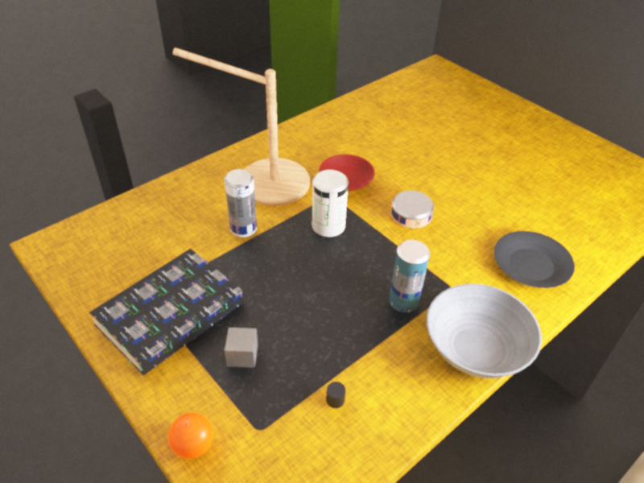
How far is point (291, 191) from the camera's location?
1246mm

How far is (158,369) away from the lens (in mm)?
948

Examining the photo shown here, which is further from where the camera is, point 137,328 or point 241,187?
point 241,187

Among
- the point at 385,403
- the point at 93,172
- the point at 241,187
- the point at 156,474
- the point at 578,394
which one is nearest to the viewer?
the point at 385,403

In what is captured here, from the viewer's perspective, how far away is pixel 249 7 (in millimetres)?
3328

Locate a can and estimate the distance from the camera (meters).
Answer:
(412, 209), 1.184 meters

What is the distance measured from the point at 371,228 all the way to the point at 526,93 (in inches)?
26.29

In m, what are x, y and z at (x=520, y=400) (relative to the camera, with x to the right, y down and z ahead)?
(0.641, 0.513, 1.912)

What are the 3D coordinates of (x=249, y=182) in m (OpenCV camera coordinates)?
(-0.133, -0.108, 1.080)

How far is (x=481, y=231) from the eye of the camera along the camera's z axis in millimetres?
1195

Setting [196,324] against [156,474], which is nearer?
[196,324]

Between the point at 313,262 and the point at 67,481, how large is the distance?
1.117 m

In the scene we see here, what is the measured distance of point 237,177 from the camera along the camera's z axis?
108.6cm

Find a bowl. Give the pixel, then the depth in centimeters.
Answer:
[352, 169], 132.0 centimeters

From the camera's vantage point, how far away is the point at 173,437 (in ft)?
2.677

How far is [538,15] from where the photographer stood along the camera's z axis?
1.424 metres

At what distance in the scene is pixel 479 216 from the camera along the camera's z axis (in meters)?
1.228

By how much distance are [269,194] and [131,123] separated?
6.512 feet

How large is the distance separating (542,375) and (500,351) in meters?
1.122
